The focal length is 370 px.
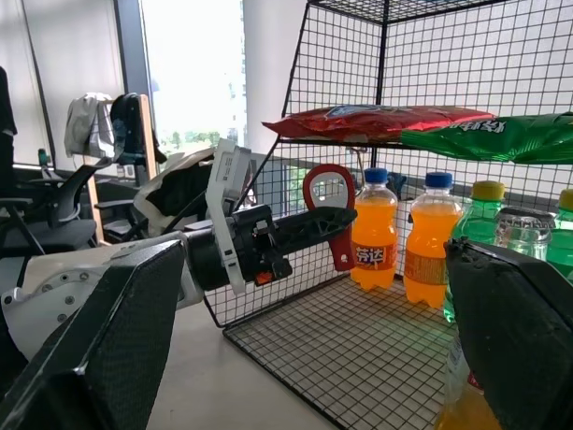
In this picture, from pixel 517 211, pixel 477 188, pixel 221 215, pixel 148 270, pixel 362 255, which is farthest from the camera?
pixel 362 255

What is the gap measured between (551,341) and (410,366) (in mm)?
312

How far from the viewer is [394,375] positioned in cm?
33.1

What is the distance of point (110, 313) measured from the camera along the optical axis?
0.062 m

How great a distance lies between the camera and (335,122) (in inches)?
12.27

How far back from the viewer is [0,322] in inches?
9.30

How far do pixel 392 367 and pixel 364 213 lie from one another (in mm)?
194

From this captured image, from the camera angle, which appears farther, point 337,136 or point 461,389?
point 337,136

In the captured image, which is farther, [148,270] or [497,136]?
[497,136]

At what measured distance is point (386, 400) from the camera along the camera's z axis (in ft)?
0.996

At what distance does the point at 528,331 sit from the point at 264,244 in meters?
0.244

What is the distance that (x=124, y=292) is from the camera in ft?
0.220

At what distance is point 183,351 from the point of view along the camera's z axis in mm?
371

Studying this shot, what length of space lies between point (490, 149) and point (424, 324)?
0.247 m

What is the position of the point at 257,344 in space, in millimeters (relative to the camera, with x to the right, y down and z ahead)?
(-30, 134, 380)

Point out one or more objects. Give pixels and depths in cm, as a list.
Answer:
- orange bottles [374, 227]: 46.7 cm

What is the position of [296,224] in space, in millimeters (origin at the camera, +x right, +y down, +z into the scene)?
(8, 8, 310)

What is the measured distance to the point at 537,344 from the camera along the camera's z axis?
6.5cm
